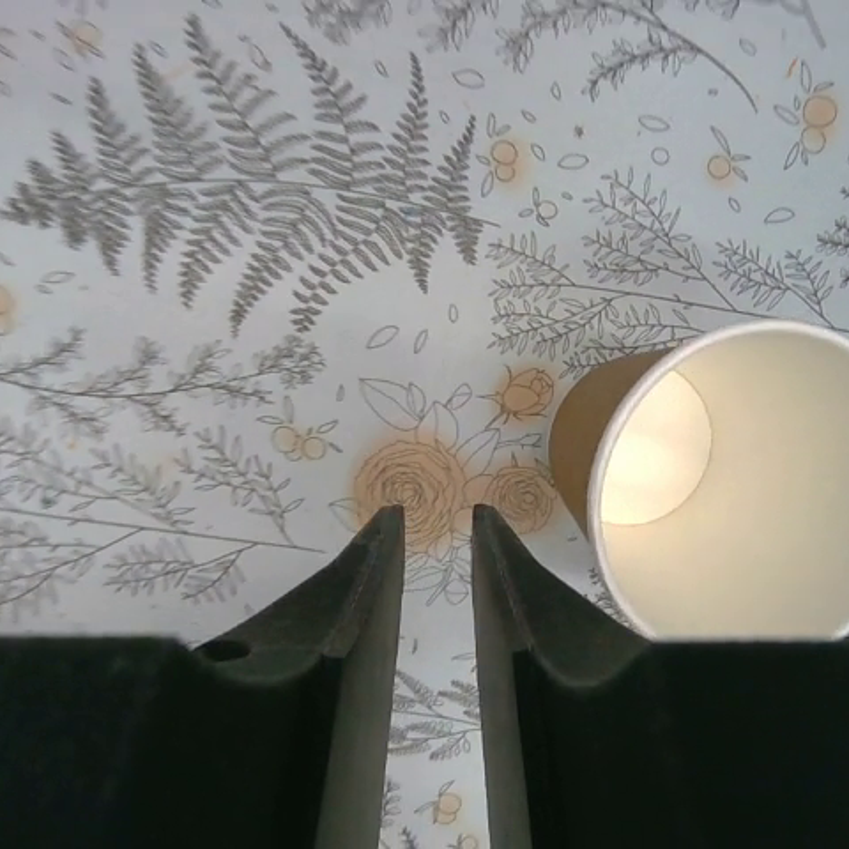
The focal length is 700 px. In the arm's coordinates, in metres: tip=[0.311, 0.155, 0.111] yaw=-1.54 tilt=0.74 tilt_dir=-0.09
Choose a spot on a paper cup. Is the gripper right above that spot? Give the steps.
Paper cup: at (738, 469)
Spot straight below the gripper: (408, 446)
Error right in the image ≈ 0.114 m
Error up in the image ≈ -0.008 m
Image right, in the arm's axes = (cos(yaw), sin(yaw)) = (cos(-1.54), sin(-1.54)) = (0.031, -1.000)
Image up, in the arm's axes = (-sin(yaw), cos(yaw)) = (1.000, 0.031)
Move = error right · image right + error up · image up = 0.114 · (0.031, -1.000) + (-0.008) · (1.000, 0.031) = (-0.004, -0.114) m
Target = tip + move = (0.311, 0.155) + (-0.004, -0.114) = (0.307, 0.041) m
Distance to move = √((-0.004)² + (-0.114)²) = 0.114 m
Lined up (within 0.02 m)? 0.114 ≥ 0.02, so no
